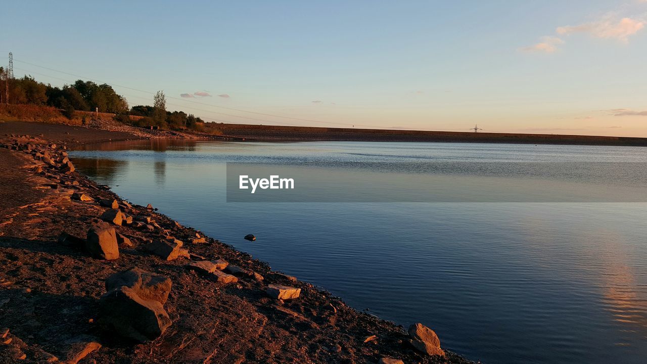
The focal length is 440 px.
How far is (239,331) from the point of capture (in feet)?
19.1

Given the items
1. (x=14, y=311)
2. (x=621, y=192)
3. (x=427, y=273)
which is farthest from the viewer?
(x=621, y=192)

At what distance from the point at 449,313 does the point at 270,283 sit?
3.14m

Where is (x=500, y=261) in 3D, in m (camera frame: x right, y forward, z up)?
(4.20, 10.59, -1.89)

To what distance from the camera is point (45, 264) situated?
700cm

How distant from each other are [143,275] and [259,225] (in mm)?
8055

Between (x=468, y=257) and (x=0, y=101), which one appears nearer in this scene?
(x=468, y=257)

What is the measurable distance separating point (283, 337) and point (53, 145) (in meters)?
37.9

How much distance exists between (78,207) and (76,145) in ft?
131

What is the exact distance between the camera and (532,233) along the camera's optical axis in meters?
13.8

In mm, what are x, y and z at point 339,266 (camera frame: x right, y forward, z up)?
(351, 9812, -1856)

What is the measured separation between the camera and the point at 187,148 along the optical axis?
57.7m

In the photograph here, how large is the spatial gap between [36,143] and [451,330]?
37.5 metres

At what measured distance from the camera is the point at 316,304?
7.21m

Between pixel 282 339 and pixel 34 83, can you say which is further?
pixel 34 83

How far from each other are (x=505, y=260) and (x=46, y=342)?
9456 millimetres

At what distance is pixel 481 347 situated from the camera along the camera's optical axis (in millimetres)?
6414

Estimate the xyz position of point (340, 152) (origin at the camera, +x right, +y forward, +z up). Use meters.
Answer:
(2.45, 62.44, 4.08)

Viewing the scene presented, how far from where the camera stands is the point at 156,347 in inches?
198

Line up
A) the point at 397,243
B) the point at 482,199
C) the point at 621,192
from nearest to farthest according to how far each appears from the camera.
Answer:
the point at 397,243, the point at 482,199, the point at 621,192

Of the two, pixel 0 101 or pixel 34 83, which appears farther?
pixel 34 83

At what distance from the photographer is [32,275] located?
650 centimetres

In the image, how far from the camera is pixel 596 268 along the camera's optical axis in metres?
10.4
